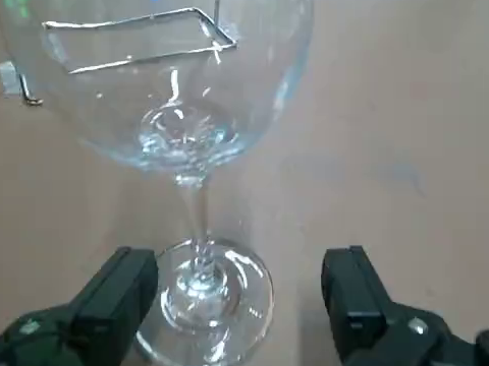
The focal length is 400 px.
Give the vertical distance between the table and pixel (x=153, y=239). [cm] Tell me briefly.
Relative to the table, the height of pixel (x=153, y=239) is 0.0 cm.
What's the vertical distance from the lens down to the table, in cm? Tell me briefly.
The lens's height over the table is 18.3 cm.
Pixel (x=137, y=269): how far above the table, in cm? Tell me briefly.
Relative to the table, the height of pixel (x=137, y=269) is 7.1 cm.
